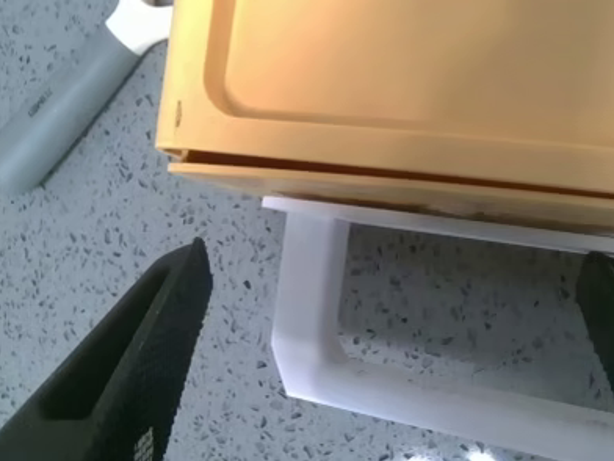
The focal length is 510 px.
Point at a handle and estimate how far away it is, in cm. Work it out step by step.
Position in the image: (43, 130)
Endpoints: (34, 94), (81, 134)
Span in the image = √((81 − 34)² + (134 − 94)²) = 62 px
True span ≈ 2.4 cm
Depth = focal length × true span / span in the image = 510 × 2.4 / 62 = 19.7 cm
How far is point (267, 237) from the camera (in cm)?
19.3
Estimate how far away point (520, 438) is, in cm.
12.8
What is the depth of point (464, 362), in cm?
17.2
